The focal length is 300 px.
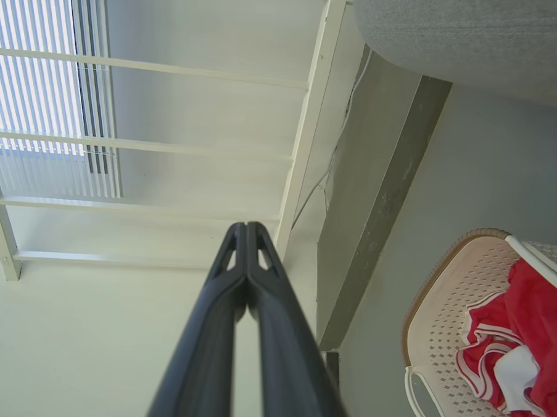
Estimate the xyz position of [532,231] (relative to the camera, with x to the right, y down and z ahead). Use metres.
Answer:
(0.370, 0.033, 0.482)

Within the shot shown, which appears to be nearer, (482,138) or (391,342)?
(482,138)

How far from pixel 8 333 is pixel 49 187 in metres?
0.462

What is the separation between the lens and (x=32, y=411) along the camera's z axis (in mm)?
751

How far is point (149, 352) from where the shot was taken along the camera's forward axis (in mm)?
884

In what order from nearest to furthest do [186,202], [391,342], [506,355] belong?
[506,355], [391,342], [186,202]

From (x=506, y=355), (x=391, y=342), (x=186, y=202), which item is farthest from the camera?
(x=186, y=202)

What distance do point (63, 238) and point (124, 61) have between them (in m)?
0.624

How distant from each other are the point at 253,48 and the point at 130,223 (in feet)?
2.242

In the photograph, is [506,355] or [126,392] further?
[126,392]

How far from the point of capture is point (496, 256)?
0.451 meters

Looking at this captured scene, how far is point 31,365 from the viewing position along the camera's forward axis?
783mm

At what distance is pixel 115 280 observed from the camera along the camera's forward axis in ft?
2.995

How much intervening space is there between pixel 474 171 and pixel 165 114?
0.824 metres

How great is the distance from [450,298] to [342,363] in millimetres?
633

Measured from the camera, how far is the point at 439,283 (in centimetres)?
48.7

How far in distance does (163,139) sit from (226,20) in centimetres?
40.3

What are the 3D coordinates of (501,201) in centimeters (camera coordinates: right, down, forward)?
(36.2, -1.2, 53.6)

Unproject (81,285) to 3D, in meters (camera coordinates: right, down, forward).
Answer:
(-0.627, 0.248, 0.882)

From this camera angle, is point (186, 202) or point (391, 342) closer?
point (391, 342)

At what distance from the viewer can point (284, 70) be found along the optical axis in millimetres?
923

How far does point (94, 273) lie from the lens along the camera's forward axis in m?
0.901

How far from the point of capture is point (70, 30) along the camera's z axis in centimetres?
64.0
